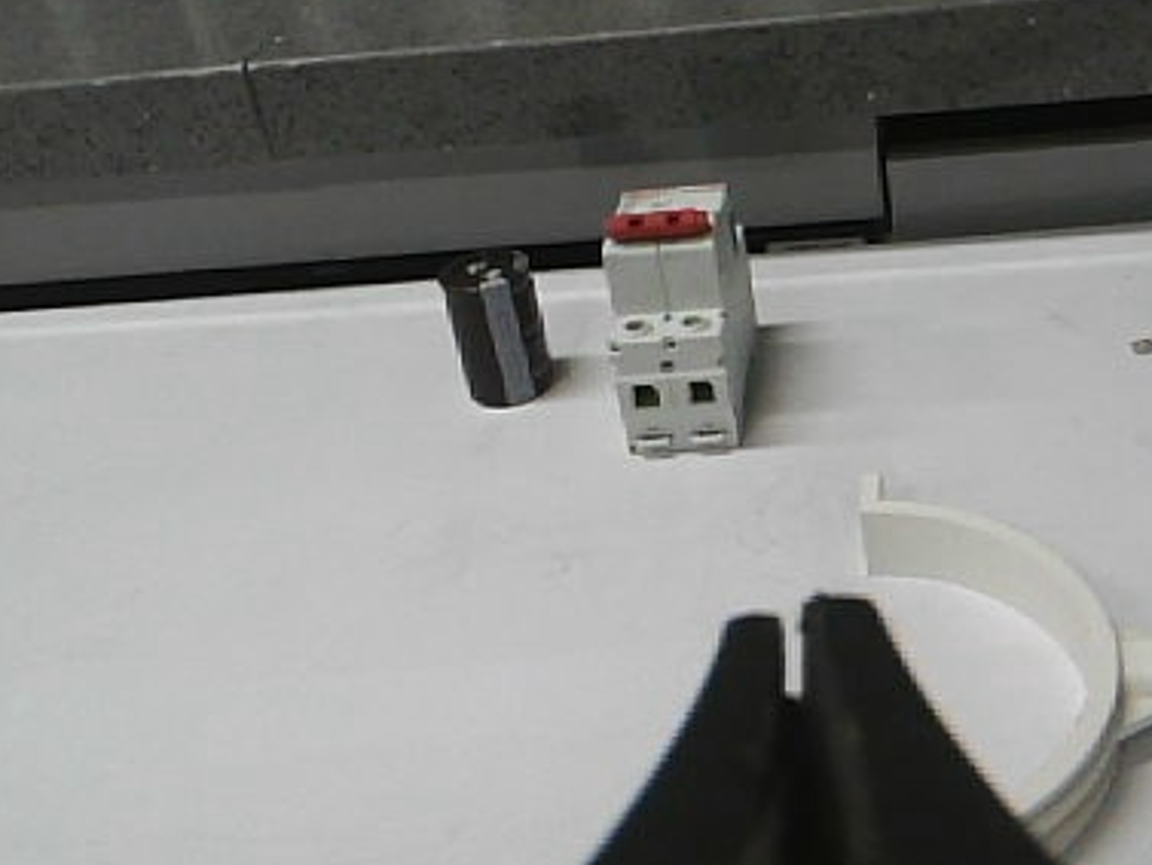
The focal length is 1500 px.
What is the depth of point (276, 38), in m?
0.580
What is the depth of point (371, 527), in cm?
45.3
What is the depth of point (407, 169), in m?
0.585
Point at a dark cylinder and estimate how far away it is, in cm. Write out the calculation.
Position in the image: (493, 288)
Opposite edges: (479, 256), (515, 401)
Size in the image = √((515 - 479)² + (401 - 256)²) = 149 px
True size ≈ 5.0 cm
Depth = focal length · true size / size in the image = 1500 · 5.0 / 149 = 50.3 cm
